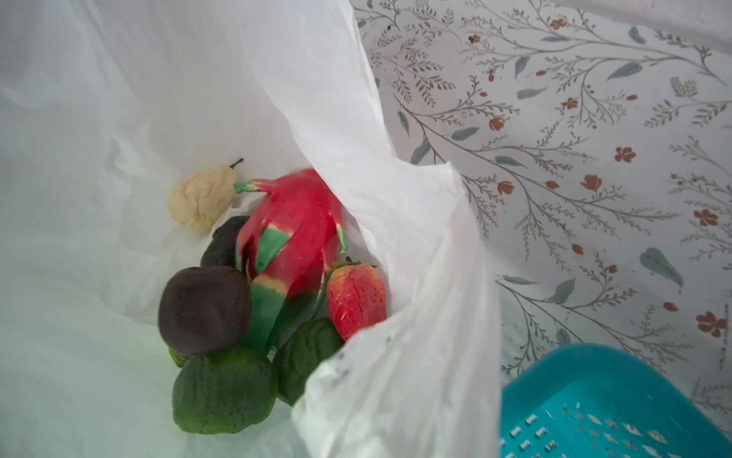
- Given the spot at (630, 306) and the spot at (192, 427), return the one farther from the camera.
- the spot at (630, 306)
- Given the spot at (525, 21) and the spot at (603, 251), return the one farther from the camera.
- the spot at (525, 21)
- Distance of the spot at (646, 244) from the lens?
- 21.9 centimeters
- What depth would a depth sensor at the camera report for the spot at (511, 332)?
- 22.5 centimeters
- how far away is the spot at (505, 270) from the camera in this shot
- 24.1 centimeters
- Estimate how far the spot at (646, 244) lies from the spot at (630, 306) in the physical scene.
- 5.3 centimeters
